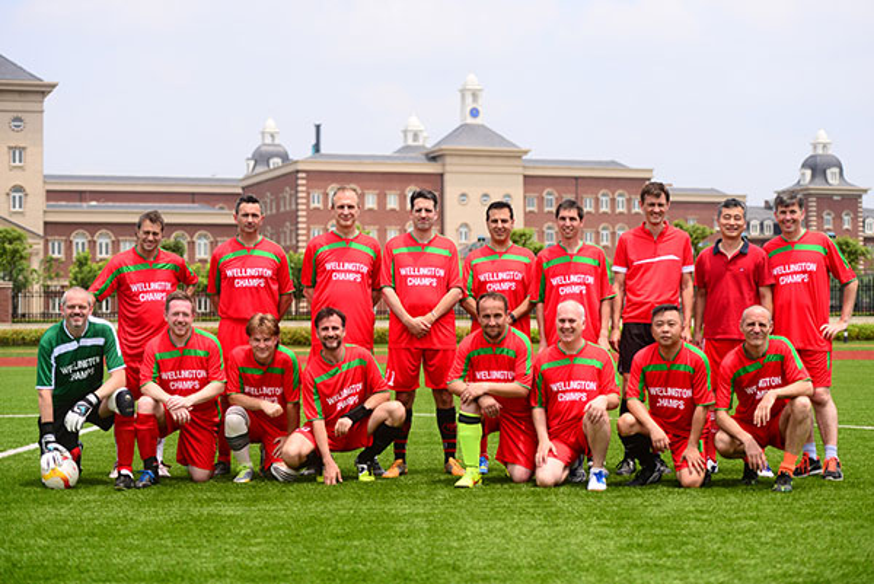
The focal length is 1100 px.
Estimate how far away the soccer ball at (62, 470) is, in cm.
761.7
